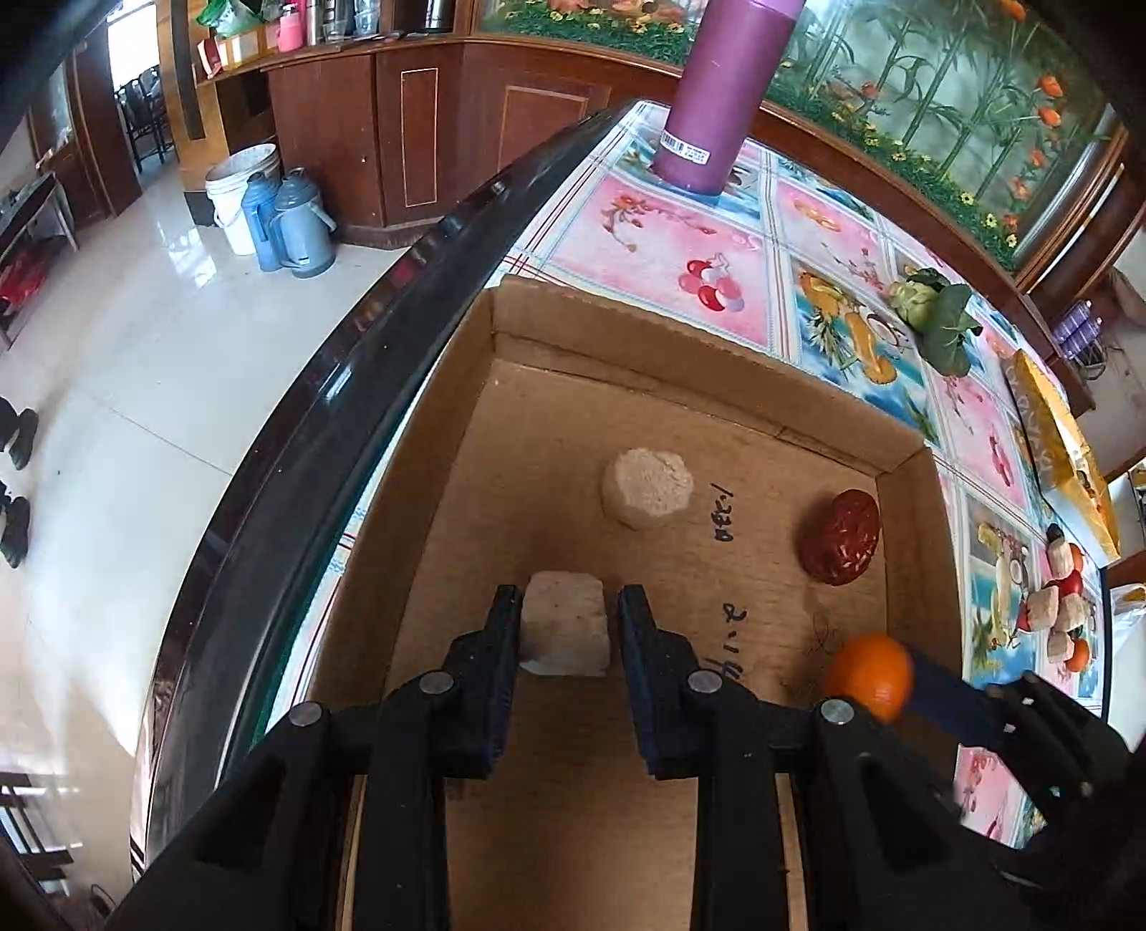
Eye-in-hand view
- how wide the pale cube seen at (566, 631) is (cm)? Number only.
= 2.1
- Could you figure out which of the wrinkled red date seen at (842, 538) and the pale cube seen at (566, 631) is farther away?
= wrinkled red date
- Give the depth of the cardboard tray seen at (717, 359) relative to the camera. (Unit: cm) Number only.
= 15.3
